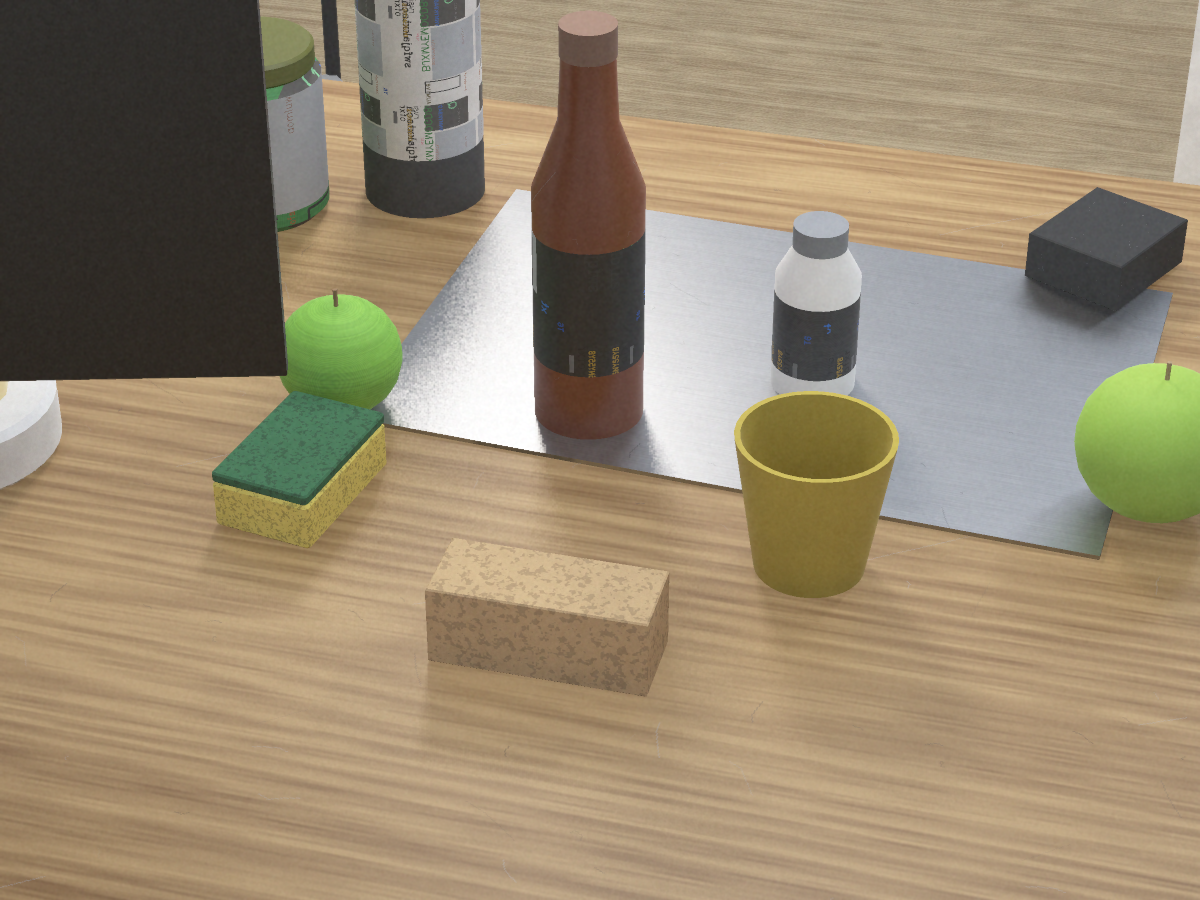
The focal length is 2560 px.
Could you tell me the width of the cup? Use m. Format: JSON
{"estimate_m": 0.07}

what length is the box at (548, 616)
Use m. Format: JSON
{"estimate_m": 0.12}

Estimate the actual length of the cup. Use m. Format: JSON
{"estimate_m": 0.10}

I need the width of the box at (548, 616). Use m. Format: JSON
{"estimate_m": 0.06}

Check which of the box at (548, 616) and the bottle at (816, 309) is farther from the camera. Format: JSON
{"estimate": "bottle"}

